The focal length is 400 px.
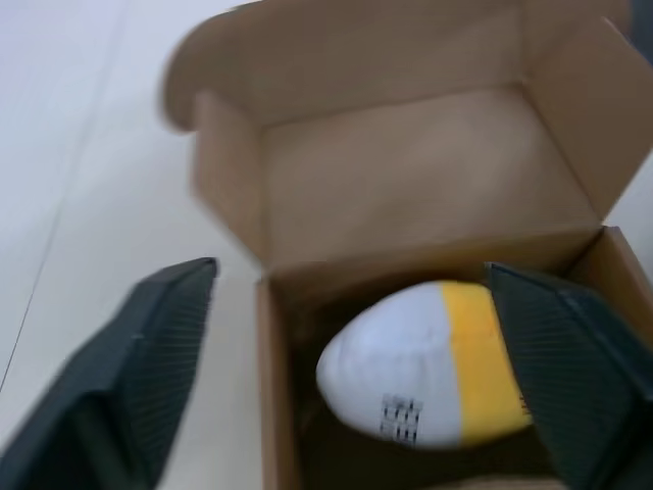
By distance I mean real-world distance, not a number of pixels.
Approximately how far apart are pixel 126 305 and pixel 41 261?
28.7 cm

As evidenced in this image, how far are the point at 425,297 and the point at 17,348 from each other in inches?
10.40

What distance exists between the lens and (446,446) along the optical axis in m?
0.157

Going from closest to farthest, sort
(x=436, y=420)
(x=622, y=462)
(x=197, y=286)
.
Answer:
(x=622, y=462) < (x=197, y=286) < (x=436, y=420)

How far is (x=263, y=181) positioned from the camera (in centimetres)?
20.5

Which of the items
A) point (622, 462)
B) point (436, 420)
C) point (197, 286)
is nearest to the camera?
point (622, 462)

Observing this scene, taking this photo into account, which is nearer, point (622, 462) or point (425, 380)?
point (622, 462)

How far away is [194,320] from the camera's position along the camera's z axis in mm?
83

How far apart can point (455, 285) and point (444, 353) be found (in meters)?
0.033

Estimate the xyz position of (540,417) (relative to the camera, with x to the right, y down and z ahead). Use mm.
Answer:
(41, 33, 77)

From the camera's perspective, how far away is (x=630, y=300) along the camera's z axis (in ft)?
0.503

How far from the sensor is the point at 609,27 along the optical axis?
16.3 centimetres

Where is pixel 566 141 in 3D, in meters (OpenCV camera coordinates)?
(0.113, -0.050, 0.188)

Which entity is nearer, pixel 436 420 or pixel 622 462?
pixel 622 462

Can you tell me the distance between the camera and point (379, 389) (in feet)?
0.504

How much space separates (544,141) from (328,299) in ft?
0.434

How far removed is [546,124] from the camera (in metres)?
0.201

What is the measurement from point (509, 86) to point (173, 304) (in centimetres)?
21.8

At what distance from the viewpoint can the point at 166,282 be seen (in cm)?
7.4

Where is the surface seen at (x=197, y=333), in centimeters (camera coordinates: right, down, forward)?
(-2.7, 1.8, 8.5)

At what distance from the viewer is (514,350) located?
8.7cm

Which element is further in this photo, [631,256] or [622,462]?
[631,256]

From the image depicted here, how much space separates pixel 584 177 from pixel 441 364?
0.108 metres
